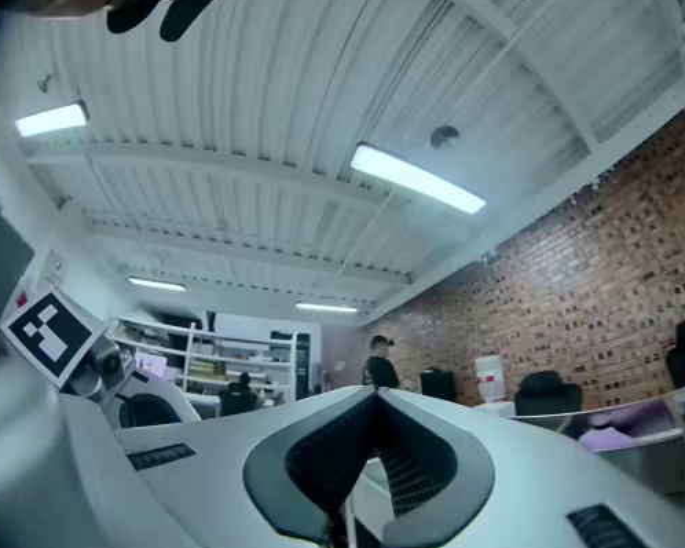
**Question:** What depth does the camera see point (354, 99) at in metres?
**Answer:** 1.71 metres.

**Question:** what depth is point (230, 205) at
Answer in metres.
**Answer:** 3.20 metres.

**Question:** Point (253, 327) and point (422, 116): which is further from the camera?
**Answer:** Point (253, 327).

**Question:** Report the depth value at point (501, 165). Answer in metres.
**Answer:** 1.94 metres.

